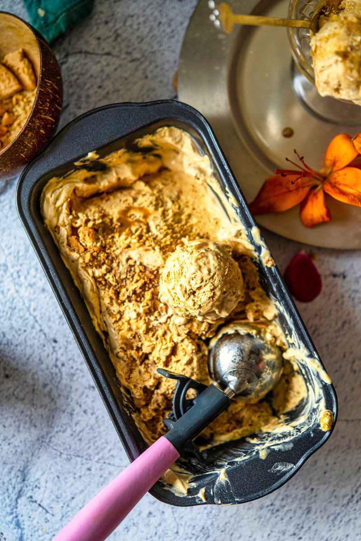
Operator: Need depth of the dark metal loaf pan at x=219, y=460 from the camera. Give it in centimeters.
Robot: Approx. 33.2 cm.
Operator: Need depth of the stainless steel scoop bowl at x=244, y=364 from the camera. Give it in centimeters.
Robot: Approx. 33.2 cm.
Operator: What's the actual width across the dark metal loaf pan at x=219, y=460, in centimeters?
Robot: Approx. 13.7 cm.
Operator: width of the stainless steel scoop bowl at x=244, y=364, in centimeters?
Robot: Approx. 5.0 cm.
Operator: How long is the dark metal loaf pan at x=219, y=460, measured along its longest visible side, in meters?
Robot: Approx. 0.274 m.
